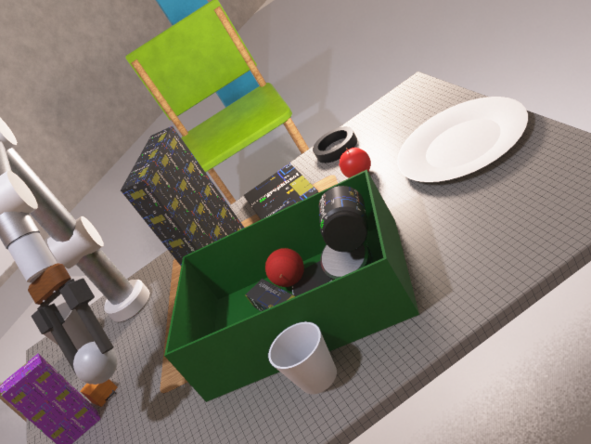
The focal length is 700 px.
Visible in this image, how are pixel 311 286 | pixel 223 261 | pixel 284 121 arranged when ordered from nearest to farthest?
1. pixel 311 286
2. pixel 223 261
3. pixel 284 121

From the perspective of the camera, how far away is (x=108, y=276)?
1.443m

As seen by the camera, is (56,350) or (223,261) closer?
(223,261)

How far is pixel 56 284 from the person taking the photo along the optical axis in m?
1.086

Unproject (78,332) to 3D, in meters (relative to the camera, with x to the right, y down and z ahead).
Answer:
(-0.449, 0.227, 1.439)

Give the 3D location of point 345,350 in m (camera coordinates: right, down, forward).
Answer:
(0.077, 0.198, 1.071)

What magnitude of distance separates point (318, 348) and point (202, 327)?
31.7cm

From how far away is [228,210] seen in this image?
1.481 m

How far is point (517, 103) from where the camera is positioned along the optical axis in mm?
1327

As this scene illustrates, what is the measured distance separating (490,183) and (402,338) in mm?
348

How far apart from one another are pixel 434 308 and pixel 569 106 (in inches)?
68.11

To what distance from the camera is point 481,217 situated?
1.151m

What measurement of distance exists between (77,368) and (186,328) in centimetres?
18.9

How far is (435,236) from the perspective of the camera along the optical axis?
1173 mm

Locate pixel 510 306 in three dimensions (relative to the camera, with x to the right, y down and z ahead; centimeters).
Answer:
(30.2, 11.9, 97.8)

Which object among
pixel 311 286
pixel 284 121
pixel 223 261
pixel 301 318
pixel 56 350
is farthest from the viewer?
pixel 284 121

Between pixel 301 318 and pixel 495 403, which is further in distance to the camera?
pixel 495 403

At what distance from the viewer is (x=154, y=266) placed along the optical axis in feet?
5.263

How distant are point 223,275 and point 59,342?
0.328m

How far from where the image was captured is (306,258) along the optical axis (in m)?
1.304

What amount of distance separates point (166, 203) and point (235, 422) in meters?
0.421

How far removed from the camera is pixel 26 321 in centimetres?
227.0

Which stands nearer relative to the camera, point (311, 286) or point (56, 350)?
point (311, 286)
